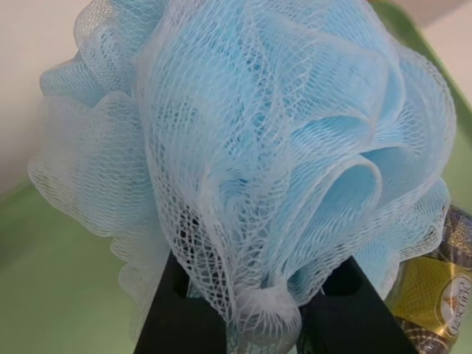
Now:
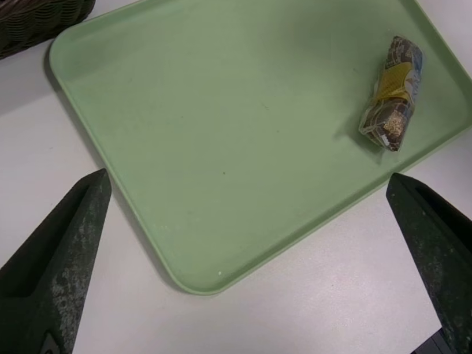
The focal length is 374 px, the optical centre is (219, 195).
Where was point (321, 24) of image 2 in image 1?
hidden
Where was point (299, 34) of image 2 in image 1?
hidden
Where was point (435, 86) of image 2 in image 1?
out of view
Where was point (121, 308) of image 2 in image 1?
out of view
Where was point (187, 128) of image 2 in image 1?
out of view
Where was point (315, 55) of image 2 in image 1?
hidden
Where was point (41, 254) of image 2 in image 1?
on the gripper
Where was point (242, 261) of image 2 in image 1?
out of view
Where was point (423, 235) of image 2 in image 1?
on the gripper
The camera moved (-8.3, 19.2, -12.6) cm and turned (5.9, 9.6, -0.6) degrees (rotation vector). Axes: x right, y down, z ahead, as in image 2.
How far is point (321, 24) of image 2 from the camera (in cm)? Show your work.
Same point in image 1: hidden, so can't triangulate
Depth: about 39.4 cm
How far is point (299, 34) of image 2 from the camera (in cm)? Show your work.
Same point in image 1: hidden, so can't triangulate
Depth: about 38.6 cm
